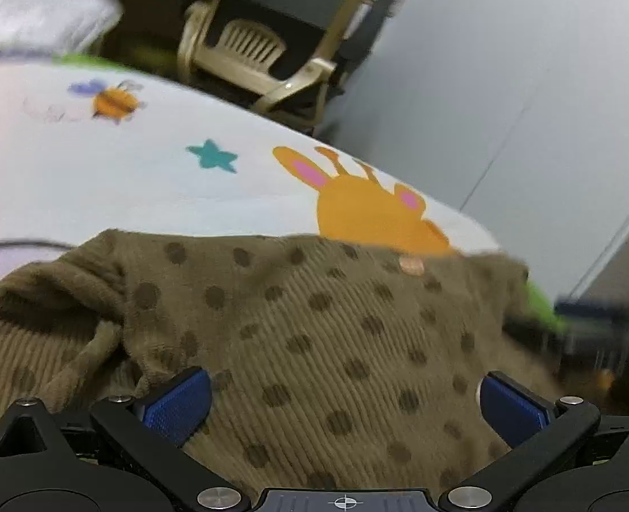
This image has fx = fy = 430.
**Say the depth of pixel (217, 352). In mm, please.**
146

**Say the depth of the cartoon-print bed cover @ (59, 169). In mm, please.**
206

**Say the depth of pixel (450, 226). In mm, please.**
439

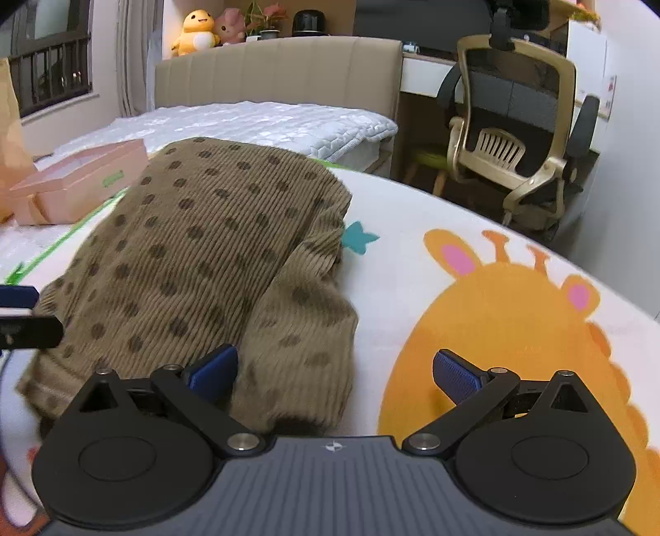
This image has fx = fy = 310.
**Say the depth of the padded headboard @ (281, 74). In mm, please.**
1167

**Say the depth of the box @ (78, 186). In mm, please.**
287

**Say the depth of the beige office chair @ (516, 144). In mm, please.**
832

